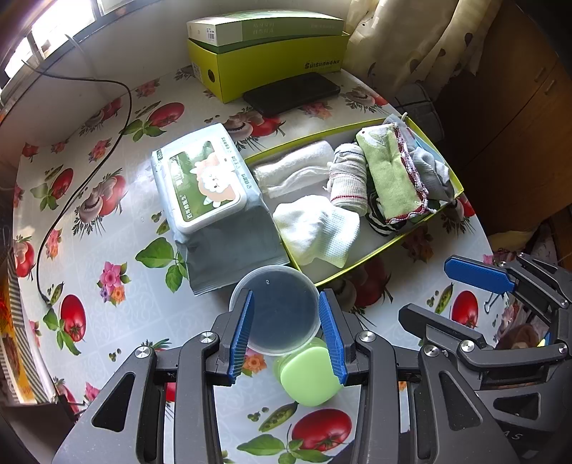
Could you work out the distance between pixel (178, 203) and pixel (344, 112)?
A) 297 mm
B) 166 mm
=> A
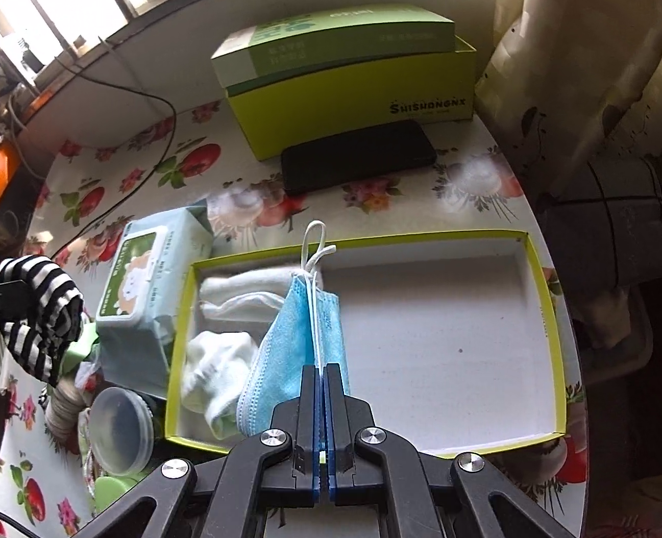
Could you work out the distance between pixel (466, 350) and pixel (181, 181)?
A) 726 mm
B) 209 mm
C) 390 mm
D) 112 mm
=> C
